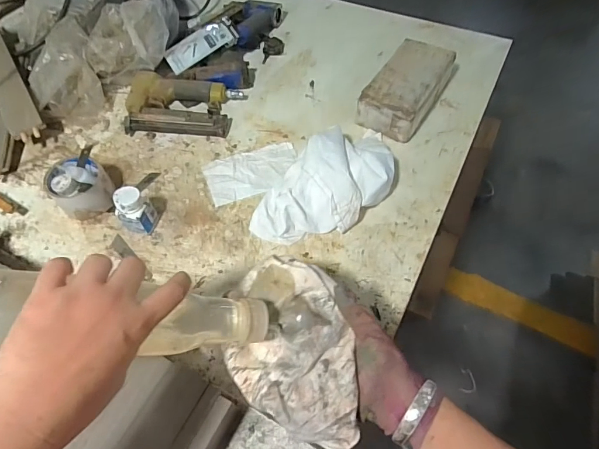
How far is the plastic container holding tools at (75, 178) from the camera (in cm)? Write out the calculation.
Edges: (44, 188), (115, 188)
True span ≈ 10.7 cm
Apparent span = 115 − 44 = 71 px
Focal length ≈ 390 px
Depth = focal length × true span / apparent span = 390 × 10.7 / 71 = 58.8 cm
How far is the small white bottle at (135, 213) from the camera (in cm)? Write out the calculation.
Edges: (114, 191), (154, 231)
True span ≈ 8.0 cm
Apparent span = √((154 − 114)² + (231 − 191)²) = 57 px
Depth = focal length × true span / apparent span = 390 × 8.0 / 57 = 54.7 cm
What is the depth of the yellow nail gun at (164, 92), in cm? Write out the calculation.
Edges: (127, 95), (246, 99)
True span ≈ 22.1 cm
Apparent span = √((246 − 127)² + (99 − 95)²) = 119 px
Depth = focal length × true span / apparent span = 390 × 22.1 / 119 = 72.4 cm
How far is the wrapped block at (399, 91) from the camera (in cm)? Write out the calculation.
Edges: (435, 45), (374, 131)
True span ≈ 18.8 cm
Apparent span = √((435 − 374)² + (131 − 45)²) = 105 px
Depth = focal length × true span / apparent span = 390 × 18.8 / 105 = 69.8 cm
